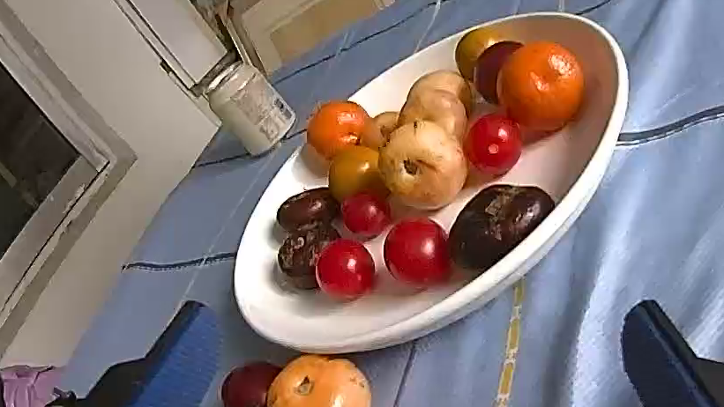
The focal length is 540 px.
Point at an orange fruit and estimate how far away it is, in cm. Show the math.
Location: (542, 77)
Edge pixels: (540, 41), (540, 129)
Size in pixels = 129 - 41 = 88 px
Physical size ≈ 4.5 cm
Depth = focal length * physical size / size in pixels = 540 * 4.5 / 88 = 27.6 cm
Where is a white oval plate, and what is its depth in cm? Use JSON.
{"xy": [567, 160], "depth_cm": 25.9}
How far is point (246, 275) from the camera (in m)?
0.310
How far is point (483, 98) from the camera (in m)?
0.353
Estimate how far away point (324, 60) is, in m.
0.682
